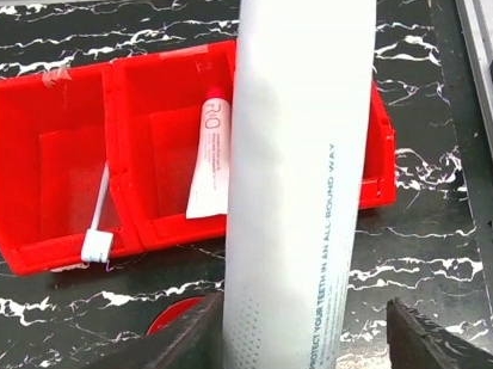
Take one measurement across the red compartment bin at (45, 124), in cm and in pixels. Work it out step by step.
Real size: about 18.2 cm
Edge pixels: (41, 270), (51, 79)
Apparent size = sqrt((51 - 41)^2 + (270 - 79)^2) = 191 px
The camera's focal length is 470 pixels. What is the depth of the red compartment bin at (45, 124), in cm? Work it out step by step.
Distance = focal length * real size / apparent size = 470 * 18.2 / 191 = 44.8 cm
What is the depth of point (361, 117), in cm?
8.9
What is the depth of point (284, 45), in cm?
7.7
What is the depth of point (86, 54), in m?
0.55
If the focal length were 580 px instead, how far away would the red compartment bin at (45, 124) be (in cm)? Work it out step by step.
Distance = focal length * real size / apparent size = 580 * 18.2 / 191 = 55.3 cm
